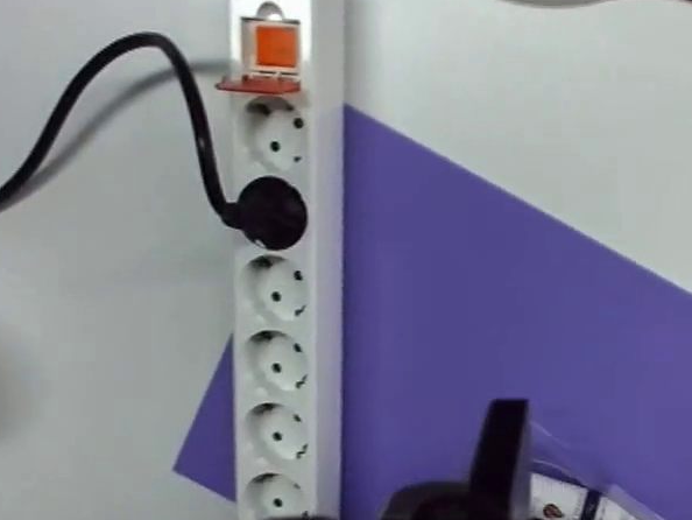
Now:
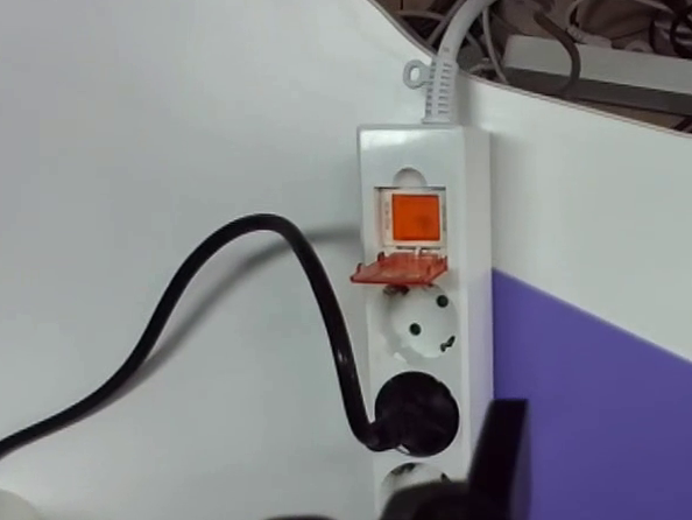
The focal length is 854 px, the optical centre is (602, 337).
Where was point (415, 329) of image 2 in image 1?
[274, 146]
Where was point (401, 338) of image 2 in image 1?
[262, 152]
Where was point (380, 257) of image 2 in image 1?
[244, 77]
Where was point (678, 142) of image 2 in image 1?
[501, 6]
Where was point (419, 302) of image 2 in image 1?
[279, 123]
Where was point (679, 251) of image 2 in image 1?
[500, 98]
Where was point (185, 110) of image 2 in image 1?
out of view
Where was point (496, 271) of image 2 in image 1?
[348, 106]
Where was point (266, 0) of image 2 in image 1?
out of view
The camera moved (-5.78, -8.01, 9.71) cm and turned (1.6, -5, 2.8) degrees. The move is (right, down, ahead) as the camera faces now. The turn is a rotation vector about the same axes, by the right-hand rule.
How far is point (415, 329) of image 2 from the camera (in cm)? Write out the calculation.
Same point in image 1: (274, 146)
Lens distortion: small
With the camera's turn undone = (274, 146) rotated by (-1.6, 5, -2.8) degrees = (351, 190)
Parallax in y = 190 - 329 = -139 px
Pixels from centre = 190 - 337 = -147 px
Depth = (focal length * move down - pixels from centre * move ahead) / parallax = (854 * (-8.01) - (-147) * 9.71) / (-139) = (-6840.54 - (-1427.37)) / (-139) = -5413.17 / (-139) = 38.9 cm
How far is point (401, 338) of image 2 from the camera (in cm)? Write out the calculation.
Same point in image 1: (262, 152)
Lens distortion: small
With the camera's turn undone = (262, 152) rotated by (-1.6, 5, -2.8) degrees = (340, 196)
Parallax in y = 196 - 338 = -142 px
Pixels from centre = 196 - 337 = -141 px
Depth = (focal length * move down - pixels from centre * move ahead) / parallax = (854 * (-8.01) - (-141) * 9.71) / (-142) = (-6840.54 - (-1369.11)) / (-142) = -5471.43 / (-142) = 38.5 cm
